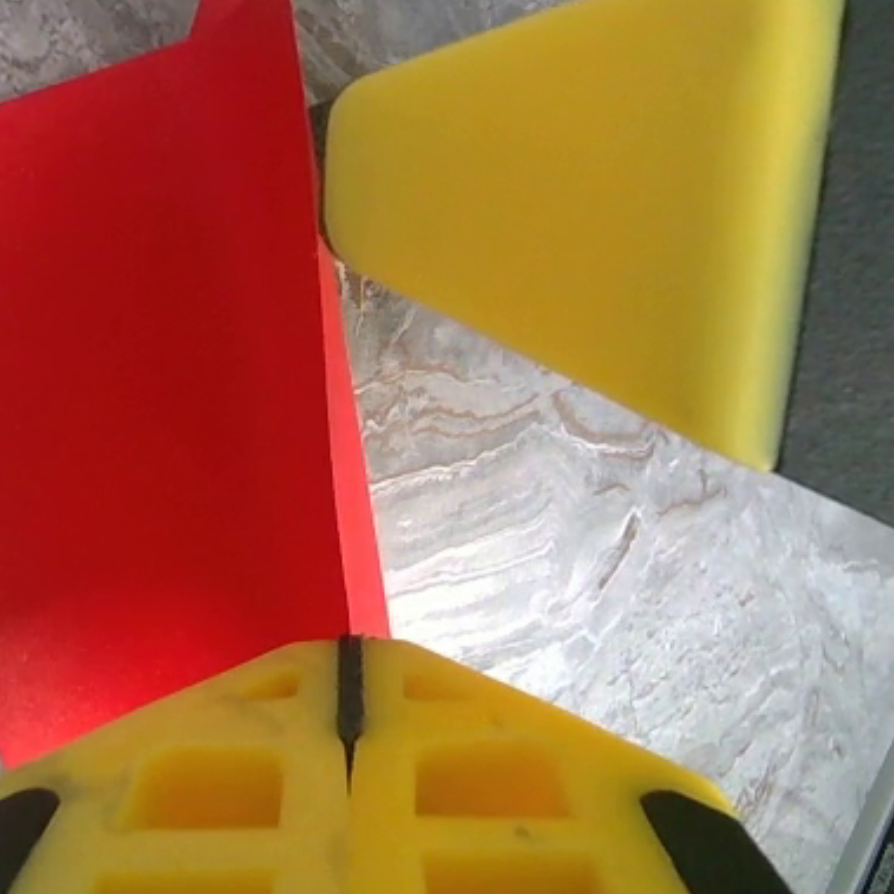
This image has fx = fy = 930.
### aligned with the red paper seen at (43, 312) within 0.8 inches?
Nope.

### Would a 0.5 inches advance of the TCP along its approach vector fall short of the red paper seen at (43, 312)?
Yep.

